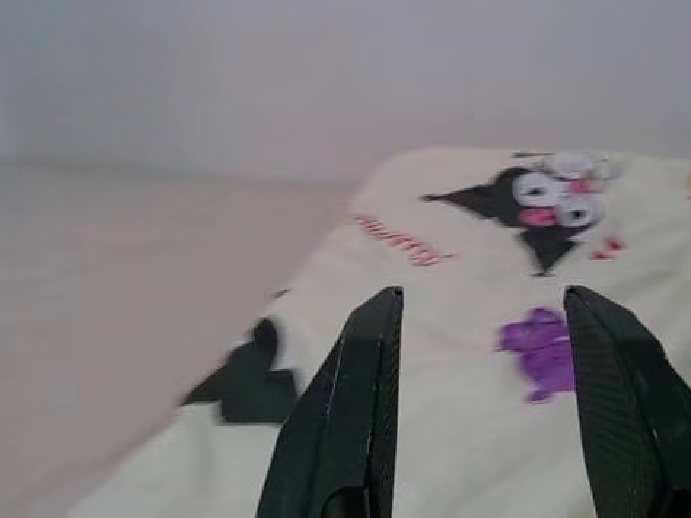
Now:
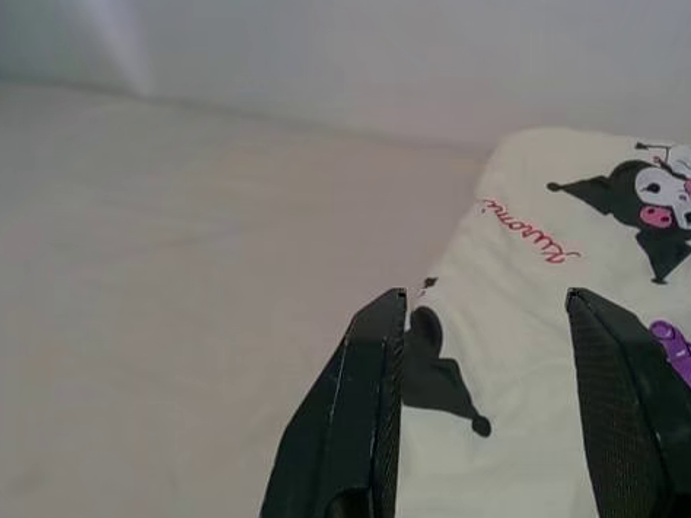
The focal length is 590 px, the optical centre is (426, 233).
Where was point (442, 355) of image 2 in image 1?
[276, 367]
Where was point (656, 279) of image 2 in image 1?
[540, 273]
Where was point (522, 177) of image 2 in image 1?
[396, 192]
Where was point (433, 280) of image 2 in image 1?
[282, 293]
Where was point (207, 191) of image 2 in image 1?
[46, 239]
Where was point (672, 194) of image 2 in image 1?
[554, 195]
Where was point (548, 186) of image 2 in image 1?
[423, 197]
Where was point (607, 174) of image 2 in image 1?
[486, 182]
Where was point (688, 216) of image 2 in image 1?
[572, 214]
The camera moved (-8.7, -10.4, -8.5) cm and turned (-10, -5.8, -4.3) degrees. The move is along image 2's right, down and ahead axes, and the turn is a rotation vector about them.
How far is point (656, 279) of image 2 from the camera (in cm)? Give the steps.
Match in image 1: (540, 273)
Lens distortion: small
Corrected for the turn = (540, 273) rotated by (10, 5.8, 4.3) degrees = (604, 180)
Disparity in y = 180 - 279 = -99 px
Pixels from centre = 180 - 233 = -53 px
Depth = (focal length * move down - pixels from centre * move ahead) / disparity = (590 * (-10.4) - (-53) * (-8.5)) / (-99) = (-6136 - 450.5) / (-99) = -6586.5 / (-99) = 66.5 cm
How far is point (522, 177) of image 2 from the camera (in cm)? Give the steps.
Match in image 1: (396, 192)
Lens distortion: small
Corrected for the turn = (396, 192) rotated by (10, 5.8, 4.3) degrees = (463, 86)
Disparity in y = 86 - 177 = -91 px
Pixels from centre = 86 - 233 = -147 px
Depth = (focal length * move down - pixels from centre * move ahead) / disparity = (590 * (-10.4) - (-147) * (-8.5)) / (-91) = (-6136 - 1249.5) / (-91) = -7385.5 / (-91) = 81.2 cm
